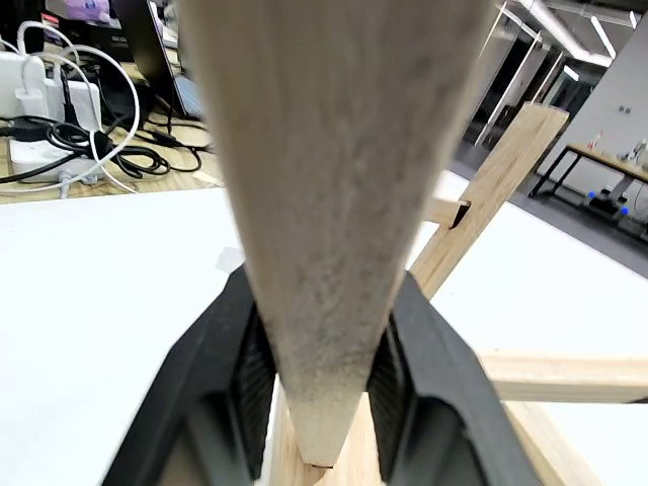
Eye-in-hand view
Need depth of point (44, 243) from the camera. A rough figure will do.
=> Somewhere near 291 mm.
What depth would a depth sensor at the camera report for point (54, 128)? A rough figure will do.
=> Looks like 383 mm.
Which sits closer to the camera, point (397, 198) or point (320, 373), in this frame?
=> Point (397, 198) is closer to the camera.
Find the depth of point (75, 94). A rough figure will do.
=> It's about 409 mm away.
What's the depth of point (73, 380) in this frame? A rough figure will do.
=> Its depth is about 207 mm.
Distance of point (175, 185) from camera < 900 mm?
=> yes
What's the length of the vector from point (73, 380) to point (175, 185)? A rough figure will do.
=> Roughly 315 mm in a straight line.
